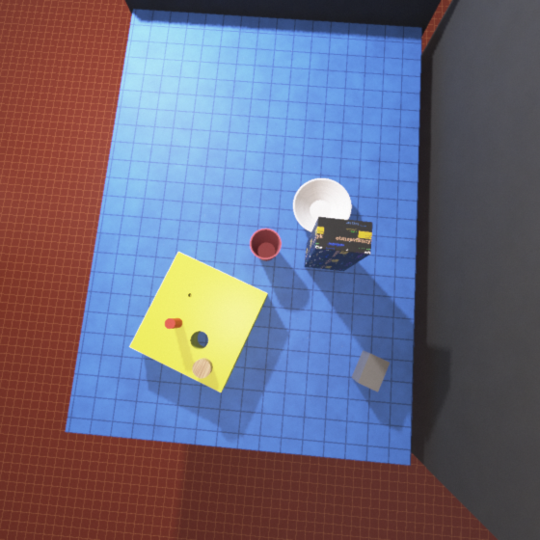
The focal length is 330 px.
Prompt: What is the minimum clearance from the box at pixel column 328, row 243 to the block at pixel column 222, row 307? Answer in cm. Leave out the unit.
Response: 10.4

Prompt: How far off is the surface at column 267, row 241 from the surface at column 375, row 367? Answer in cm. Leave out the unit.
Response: 35.3

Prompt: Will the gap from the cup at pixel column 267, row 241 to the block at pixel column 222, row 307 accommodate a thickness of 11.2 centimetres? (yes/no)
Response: no

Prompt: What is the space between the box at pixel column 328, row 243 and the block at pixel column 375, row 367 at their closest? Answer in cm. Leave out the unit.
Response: 18.0

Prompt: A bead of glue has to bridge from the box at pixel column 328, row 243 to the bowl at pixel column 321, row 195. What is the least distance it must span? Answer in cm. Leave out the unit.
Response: 1.7

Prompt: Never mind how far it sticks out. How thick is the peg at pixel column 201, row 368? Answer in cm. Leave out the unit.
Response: 3.6

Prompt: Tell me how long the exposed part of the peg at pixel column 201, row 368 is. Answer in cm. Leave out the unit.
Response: 2.2

